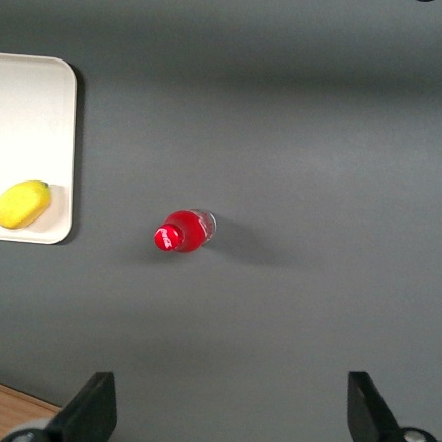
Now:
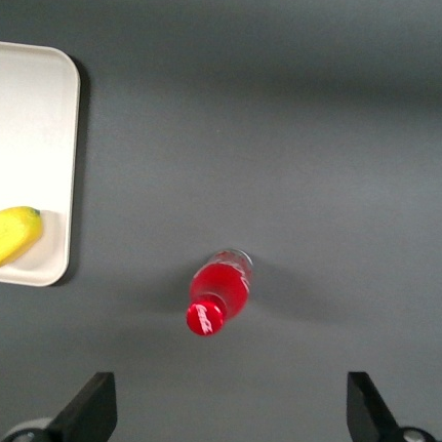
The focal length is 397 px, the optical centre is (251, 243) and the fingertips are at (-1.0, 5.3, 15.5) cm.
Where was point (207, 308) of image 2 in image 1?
[168, 230]
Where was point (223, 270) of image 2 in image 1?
[186, 214]
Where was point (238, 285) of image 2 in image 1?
[195, 224]
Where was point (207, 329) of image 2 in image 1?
[168, 245]
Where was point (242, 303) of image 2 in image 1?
[200, 240]
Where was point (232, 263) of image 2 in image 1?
[195, 213]
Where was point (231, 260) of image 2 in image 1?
[194, 212]
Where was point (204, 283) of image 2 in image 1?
[170, 220]
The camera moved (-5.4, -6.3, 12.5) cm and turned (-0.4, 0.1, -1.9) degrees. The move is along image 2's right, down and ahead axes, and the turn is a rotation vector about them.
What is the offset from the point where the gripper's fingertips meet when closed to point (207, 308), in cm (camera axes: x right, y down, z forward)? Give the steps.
Same point in image 1: (168, 230)
Lens distortion: small
Corrected for the turn = (168, 230) rotated by (0.4, -0.1, 1.9) degrees = (168, 224)
Parallax in y = 224 - 308 = -84 px
Pixels from centre = 224 - 243 = -19 px
Depth = (focal length * move down - pixels from centre * move ahead) / parallax = (397 * (-6.3) - (-19) * 12.5) / (-84) = (-2501.1 - (-237.5)) / (-84) = -2263.6 / (-84) = 26.9 cm
Right of the camera = (x - centre x) * depth / focal length = (207 - 251) * 26.9 / 397 = -3.0 cm
Down from the camera = (y - centre y) * depth / focal length = (308 - 243) * 26.9 / 397 = 4.4 cm
Offset = (right, down, depth) - fingertips = (-3.0, 4.4, 26.9) - (-1.0, 5.3, 15.5) = (-2.0, -0.9, 11.4) cm
Is that point where the fingertips would close? no
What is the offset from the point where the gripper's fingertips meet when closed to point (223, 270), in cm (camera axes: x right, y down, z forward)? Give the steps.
Same point in image 1: (186, 214)
Lens distortion: small
Corrected for the turn = (186, 214) rotated by (0.4, -0.1, 1.9) degrees = (186, 209)
Parallax in y = 209 - 270 = -61 px
Pixels from centre = 209 - 243 = -34 px
Depth = (focal length * move down - pixels from centre * move ahead) / parallax = (397 * (-6.3) - (-34) * 12.5) / (-61) = (-2501.1 - (-425)) / (-61) = -2076.1 / (-61) = 34.0 cm
Right of the camera = (x - centre x) * depth / focal length = (223 - 251) * 34.0 / 397 = -2.4 cm
Down from the camera = (y - centre y) * depth / focal length = (270 - 243) * 34.0 / 397 = 2.3 cm
Offset = (right, down, depth) - fingertips = (-2.4, 2.3, 34.0) - (-1.0, 5.3, 15.5) = (-1.4, -3.0, 18.5) cm
Is that point where the fingertips would close? no
